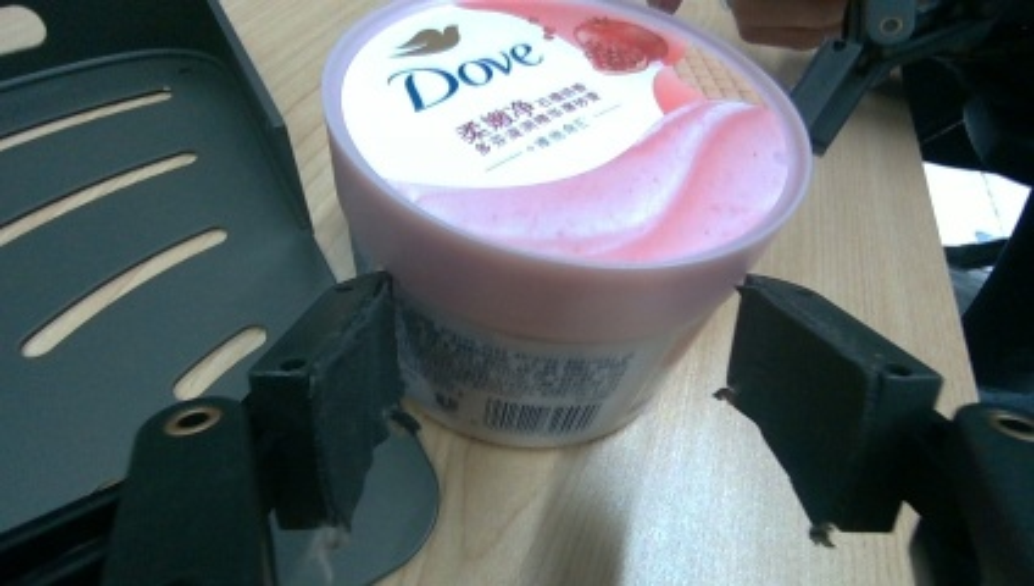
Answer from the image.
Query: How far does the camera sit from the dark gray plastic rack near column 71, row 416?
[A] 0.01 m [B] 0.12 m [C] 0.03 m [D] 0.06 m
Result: B
